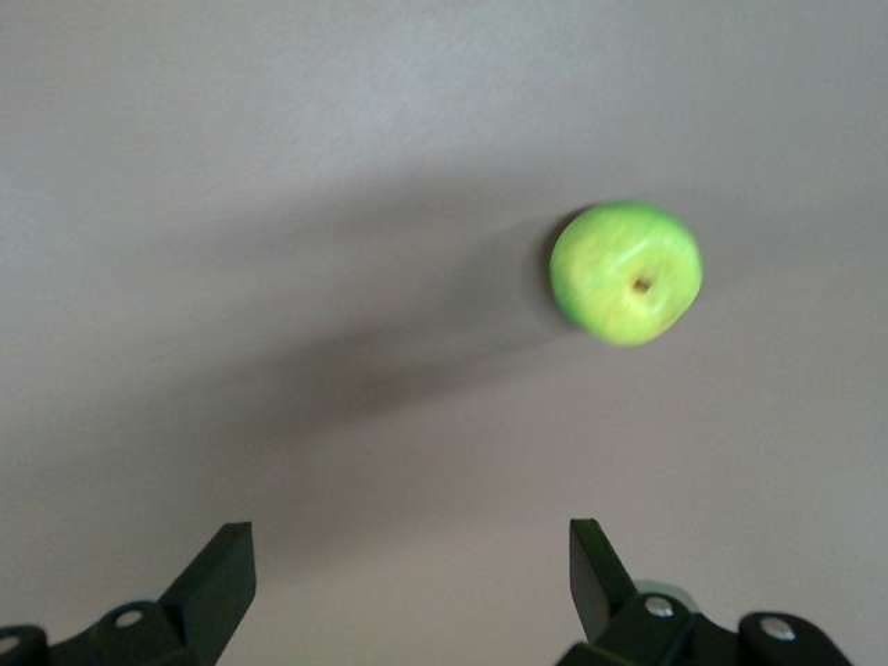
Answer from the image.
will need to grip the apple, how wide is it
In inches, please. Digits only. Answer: 3
